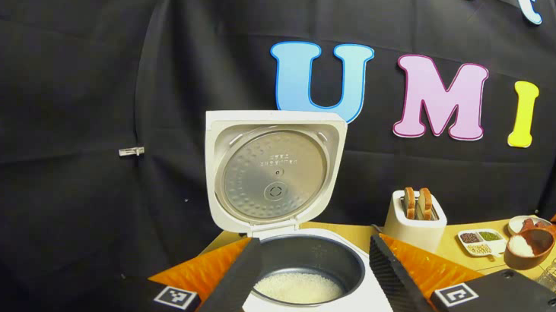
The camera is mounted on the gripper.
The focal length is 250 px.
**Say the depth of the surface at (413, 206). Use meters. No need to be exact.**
Approx. 0.48 m.

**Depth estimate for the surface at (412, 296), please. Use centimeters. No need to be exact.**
Approx. 7 cm.

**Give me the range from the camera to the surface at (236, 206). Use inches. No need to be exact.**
Approx. 16 in.

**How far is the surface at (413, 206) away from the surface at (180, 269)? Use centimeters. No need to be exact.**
Approx. 52 cm.

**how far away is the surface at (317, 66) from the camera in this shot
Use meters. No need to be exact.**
Approx. 0.70 m.

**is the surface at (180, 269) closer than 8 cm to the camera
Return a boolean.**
False

